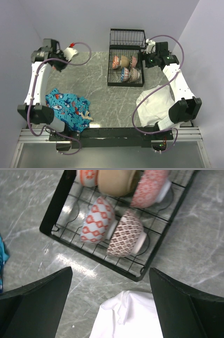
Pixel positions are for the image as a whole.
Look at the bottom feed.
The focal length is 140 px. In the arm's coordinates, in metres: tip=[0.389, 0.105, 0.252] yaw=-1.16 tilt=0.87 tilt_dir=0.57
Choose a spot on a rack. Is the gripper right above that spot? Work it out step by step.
Rack: at (52, 227)
Spot straight below the gripper: (128, 259)
Gap right in the image ≈ -0.231 m
Gap up in the image ≈ 0.091 m
Image right, in the arm's axes = (cos(yaw), sin(yaw)) = (cos(-1.16), sin(-1.16)) = (0.399, -0.917)
Image up, in the arm's axes = (-sin(yaw), cos(yaw)) = (0.917, 0.399)
Move = gap right × image right + gap up × image up = -0.231 × (0.399, -0.917) + 0.091 × (0.917, 0.399) = (-0.009, 0.248) m
Goal = tip + move = (0.389, 0.105) + (-0.009, 0.248) = (0.380, 0.353) m
Distance to move = √((-0.009)² + 0.248²) = 0.248 m
Lined up (within 0.02 m)? 0.248 ≥ 0.02, so no
